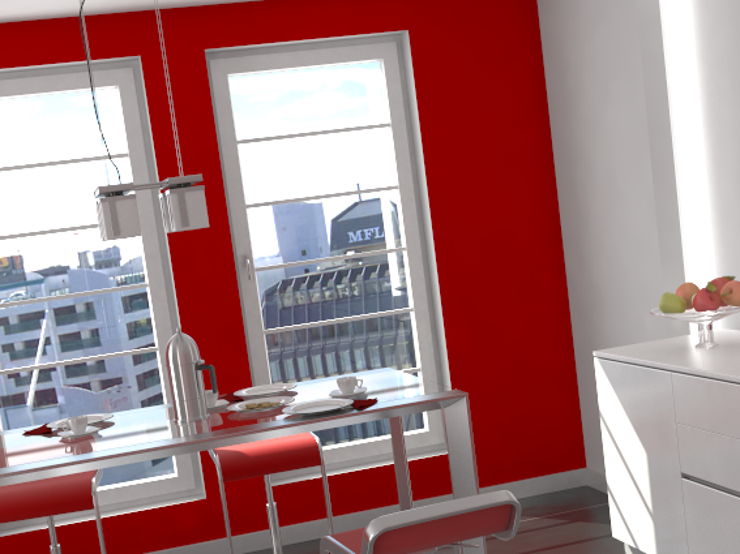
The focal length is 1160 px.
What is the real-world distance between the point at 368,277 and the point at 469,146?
2.67 feet

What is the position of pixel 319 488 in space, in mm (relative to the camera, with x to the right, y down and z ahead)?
(-251, 1043, 5645)

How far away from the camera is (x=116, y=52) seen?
5.35 meters

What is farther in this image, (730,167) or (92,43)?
(92,43)

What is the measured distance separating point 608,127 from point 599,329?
996 mm

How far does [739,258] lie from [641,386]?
0.86 meters

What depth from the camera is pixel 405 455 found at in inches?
160

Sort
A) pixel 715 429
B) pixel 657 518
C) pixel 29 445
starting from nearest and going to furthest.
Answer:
pixel 29 445 < pixel 715 429 < pixel 657 518

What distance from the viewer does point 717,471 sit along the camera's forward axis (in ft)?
12.9

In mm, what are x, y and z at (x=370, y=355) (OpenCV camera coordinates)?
(0, 397, 5835)

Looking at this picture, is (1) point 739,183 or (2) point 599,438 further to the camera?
(2) point 599,438

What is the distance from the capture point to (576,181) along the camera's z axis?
575cm

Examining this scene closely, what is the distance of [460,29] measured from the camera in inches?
228

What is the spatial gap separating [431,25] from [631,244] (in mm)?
1467

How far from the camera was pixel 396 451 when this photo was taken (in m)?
4.05

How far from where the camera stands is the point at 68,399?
543cm

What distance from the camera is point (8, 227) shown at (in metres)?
5.34

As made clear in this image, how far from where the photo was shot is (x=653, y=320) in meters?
5.19

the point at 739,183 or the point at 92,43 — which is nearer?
the point at 739,183

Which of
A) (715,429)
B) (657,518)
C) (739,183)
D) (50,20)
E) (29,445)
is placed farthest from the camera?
(50,20)

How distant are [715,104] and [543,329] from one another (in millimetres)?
1535

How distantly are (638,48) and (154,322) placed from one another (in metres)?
2.52

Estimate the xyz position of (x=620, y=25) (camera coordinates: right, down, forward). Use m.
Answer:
(1.08, -1.09, 5.15)
